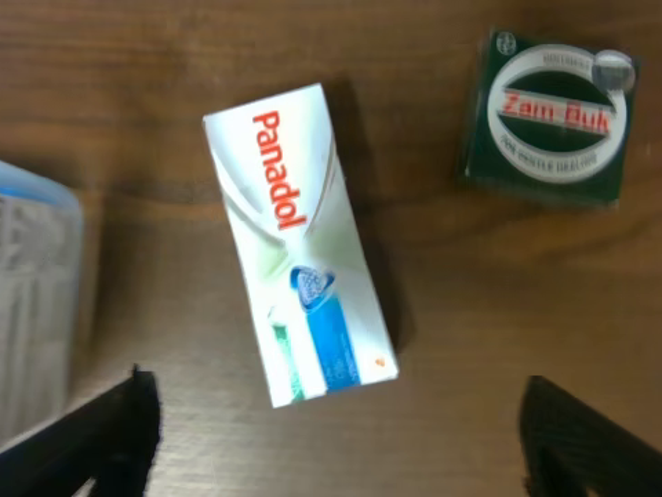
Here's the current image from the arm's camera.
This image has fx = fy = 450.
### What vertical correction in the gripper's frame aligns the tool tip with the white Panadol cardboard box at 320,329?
down: 0.029 m

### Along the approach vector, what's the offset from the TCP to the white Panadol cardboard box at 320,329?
approx. 0.072 m

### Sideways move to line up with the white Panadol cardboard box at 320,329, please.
left: 0.008 m

